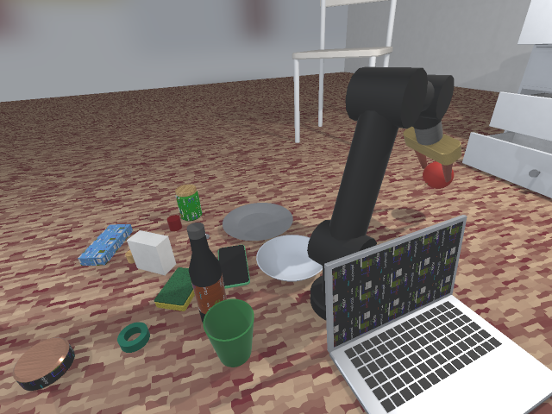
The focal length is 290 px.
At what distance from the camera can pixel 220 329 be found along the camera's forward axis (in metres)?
0.545

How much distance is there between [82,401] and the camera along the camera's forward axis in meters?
0.481

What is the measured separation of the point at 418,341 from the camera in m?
0.531

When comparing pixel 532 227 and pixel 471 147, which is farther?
pixel 471 147

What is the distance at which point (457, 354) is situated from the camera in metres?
0.505

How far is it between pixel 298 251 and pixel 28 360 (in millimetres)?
595

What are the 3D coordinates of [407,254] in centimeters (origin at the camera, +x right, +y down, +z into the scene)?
(23.6, 8.6, 51.5)

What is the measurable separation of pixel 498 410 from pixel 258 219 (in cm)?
70.0

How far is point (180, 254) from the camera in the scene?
811 mm

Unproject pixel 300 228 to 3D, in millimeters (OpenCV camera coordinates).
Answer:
(77, 69, 893)

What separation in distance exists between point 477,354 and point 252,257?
519 mm

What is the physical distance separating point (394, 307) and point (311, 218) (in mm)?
433

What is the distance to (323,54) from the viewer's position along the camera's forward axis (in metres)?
1.372

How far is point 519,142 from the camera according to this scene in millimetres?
1236

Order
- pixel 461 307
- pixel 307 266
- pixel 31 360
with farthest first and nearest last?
pixel 307 266 > pixel 461 307 > pixel 31 360

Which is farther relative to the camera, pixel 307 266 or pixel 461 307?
pixel 307 266

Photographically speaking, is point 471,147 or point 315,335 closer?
point 315,335

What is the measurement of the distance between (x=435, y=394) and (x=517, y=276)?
0.410 m

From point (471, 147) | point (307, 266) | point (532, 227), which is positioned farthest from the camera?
point (471, 147)

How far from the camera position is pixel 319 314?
598mm

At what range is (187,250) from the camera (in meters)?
0.827

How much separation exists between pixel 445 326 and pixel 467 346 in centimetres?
4.6

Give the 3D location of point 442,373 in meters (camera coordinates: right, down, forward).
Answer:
(0.277, 0.278, 0.478)
